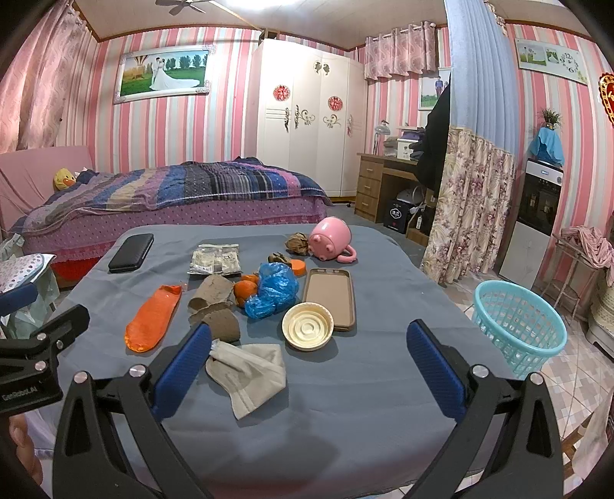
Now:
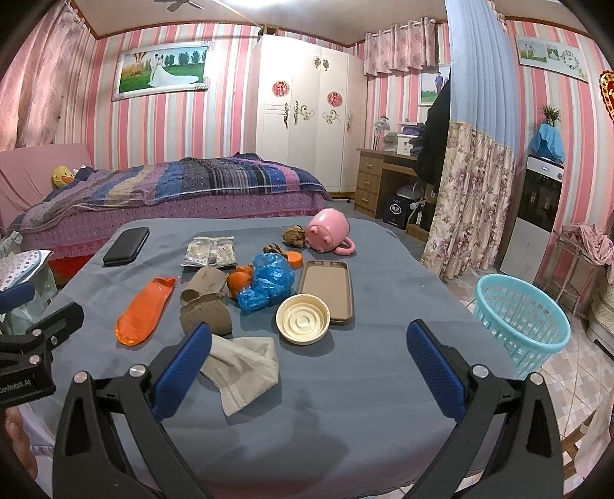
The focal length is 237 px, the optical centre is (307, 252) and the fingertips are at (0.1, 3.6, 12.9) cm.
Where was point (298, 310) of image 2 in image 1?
[303, 318]
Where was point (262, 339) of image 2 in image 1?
[269, 346]
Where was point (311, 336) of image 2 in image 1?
[315, 343]
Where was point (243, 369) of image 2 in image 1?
[252, 374]
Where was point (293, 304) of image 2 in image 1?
[298, 312]
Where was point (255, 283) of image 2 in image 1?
[261, 291]
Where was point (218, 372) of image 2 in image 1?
[229, 377]
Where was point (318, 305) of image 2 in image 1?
[322, 313]
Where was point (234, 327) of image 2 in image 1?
[242, 334]
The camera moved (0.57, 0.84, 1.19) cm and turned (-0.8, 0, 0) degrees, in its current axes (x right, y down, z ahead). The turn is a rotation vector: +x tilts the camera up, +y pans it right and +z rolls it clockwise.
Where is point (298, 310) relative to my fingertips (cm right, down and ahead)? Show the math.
Same point in image 1: (303, 318)
Lens distortion: small
Corrected for the turn = (303, 318) rotated by (0.8, 0, 0) degrees = (303, 314)
Disparity in x = 303 − 298 = 5 px, too small to triangulate
Depth by eye ≈ 28.0 cm
Right of the camera ≈ -1.1 cm
Down from the camera ≈ 7.0 cm
Offset = (right, down, depth) − fingertips = (-1.1, 7.0, 28.0) − (0.1, 3.6, 12.9) = (-1.2, 3.4, 15.1) cm
Between the fingers? no
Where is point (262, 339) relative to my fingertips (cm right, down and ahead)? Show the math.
Same point in image 1: (269, 346)
Lens distortion: small
Corrected for the turn = (269, 346) rotated by (0.8, 0, 0) degrees = (269, 342)
Disparity in x = 269 − 262 = 7 px, too small to triangulate
Depth by eye ≈ 23.5 cm
Right of the camera ≈ -4.8 cm
Down from the camera ≈ 9.2 cm
Offset = (right, down, depth) − fingertips = (-4.8, 9.2, 23.5) − (0.1, 3.6, 12.9) = (-4.9, 5.6, 10.6) cm
Between the fingers? no
